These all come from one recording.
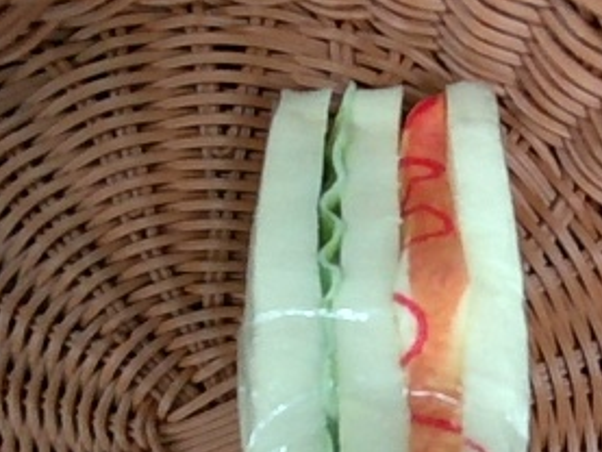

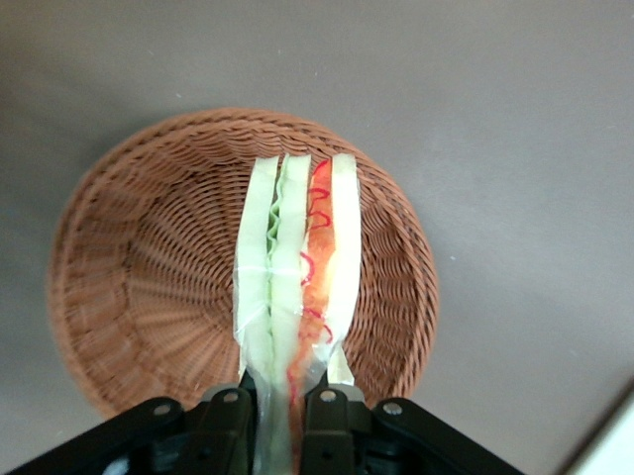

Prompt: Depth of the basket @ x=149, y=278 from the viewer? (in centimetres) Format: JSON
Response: {"value_cm": 32.5}

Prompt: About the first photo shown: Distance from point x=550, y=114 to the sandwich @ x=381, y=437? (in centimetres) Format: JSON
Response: {"value_cm": 8.8}

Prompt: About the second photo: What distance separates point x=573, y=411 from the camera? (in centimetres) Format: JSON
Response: {"value_cm": 36.4}

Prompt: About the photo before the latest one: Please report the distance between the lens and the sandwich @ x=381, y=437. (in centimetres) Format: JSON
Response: {"value_cm": 13.4}

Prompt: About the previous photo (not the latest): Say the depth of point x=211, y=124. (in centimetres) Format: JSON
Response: {"value_cm": 21.0}

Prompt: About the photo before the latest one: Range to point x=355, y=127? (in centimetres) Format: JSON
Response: {"value_cm": 17.3}

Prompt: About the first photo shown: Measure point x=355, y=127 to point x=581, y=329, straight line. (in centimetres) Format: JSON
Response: {"value_cm": 7.7}

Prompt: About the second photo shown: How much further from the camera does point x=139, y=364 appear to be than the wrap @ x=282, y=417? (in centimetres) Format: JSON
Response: {"value_cm": 22.0}

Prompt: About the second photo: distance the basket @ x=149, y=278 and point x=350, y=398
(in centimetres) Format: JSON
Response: {"value_cm": 25.5}

